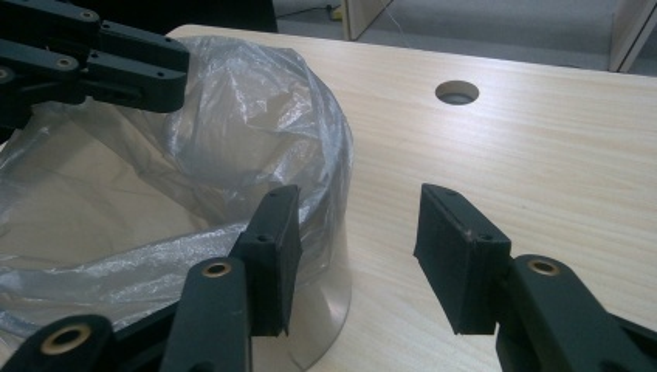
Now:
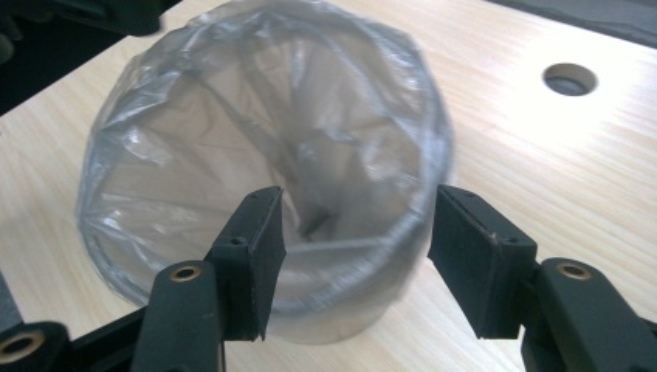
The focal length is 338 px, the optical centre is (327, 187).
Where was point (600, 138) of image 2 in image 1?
[492, 133]
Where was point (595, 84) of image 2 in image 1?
[479, 93]
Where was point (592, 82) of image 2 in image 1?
[476, 92]
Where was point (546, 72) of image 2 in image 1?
[436, 90]
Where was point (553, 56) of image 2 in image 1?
[440, 77]
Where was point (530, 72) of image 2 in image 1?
[424, 91]
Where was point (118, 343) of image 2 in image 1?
on the gripper
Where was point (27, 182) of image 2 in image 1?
out of view
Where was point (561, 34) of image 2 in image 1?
[441, 60]
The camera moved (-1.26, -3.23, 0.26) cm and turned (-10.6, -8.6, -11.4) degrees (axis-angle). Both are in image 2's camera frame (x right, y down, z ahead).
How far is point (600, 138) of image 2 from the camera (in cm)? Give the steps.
Match in image 1: (492, 133)
Lens distortion: small
Without the rotation = (492, 133) rotated by (10.6, 8.6, 11.4) degrees = (584, 103)
Shift in y = 103 − 138 = -35 px
Pixels from centre = 103 − 187 = -84 px
Depth = (focal length × move down − pixels from centre × move ahead) / shift = (338 × (-3.23) − (-84) × 0.26) / (-35) = (-1091.74 − (-21.84)) / (-35) = -1069.9 / (-35) = 30.6 cm
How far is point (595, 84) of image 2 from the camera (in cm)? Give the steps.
Match in image 1: (479, 93)
Lens distortion: small
Without the rotation = (479, 93) rotated by (10.6, 8.6, 11.4) degrees = (584, 53)
Shift in y = 53 − 84 = -31 px
Pixels from centre = 53 − 187 = -134 px
Depth = (focal length × move down − pixels from centre × move ahead) / shift = (338 × (-3.23) − (-134) × 0.26) / (-31) = (-1091.74 − (-34.84)) / (-31) = -1056.9 / (-31) = 34.1 cm
